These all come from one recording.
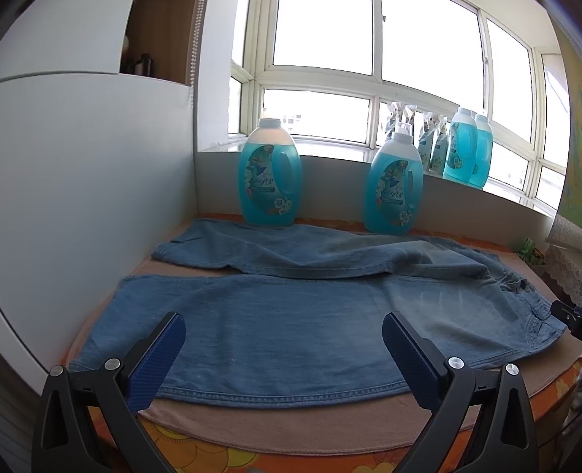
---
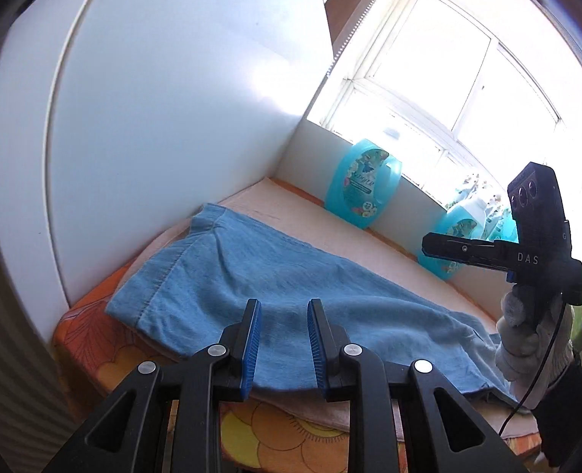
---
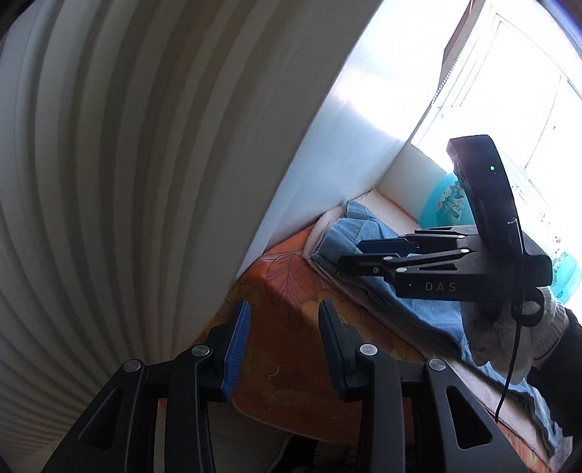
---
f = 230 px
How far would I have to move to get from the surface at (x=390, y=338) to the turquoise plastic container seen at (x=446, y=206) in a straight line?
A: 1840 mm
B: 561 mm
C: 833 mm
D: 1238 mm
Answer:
B
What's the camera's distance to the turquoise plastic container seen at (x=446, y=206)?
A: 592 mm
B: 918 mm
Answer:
A
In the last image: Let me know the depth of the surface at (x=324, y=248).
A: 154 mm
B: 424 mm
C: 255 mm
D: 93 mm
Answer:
C
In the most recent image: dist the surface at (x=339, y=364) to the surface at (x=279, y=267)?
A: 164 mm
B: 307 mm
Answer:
A
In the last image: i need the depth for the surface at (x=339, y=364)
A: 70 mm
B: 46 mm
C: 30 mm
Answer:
A
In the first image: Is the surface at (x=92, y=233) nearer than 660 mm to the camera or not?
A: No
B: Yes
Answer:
B
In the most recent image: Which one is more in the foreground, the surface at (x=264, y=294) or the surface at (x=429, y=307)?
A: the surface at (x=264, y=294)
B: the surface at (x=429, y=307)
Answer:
A
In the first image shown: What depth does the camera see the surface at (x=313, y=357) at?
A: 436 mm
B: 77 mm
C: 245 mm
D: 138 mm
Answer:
C
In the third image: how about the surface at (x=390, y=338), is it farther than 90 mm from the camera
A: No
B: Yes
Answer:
B
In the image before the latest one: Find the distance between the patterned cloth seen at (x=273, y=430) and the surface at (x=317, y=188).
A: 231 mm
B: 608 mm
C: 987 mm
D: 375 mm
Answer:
B
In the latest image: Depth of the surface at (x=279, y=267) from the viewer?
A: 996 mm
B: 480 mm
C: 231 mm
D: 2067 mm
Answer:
C
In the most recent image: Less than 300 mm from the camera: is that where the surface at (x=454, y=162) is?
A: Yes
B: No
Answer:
A
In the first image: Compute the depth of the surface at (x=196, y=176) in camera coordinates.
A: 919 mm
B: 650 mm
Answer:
B
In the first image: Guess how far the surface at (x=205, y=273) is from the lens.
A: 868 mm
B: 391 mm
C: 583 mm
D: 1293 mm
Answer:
B
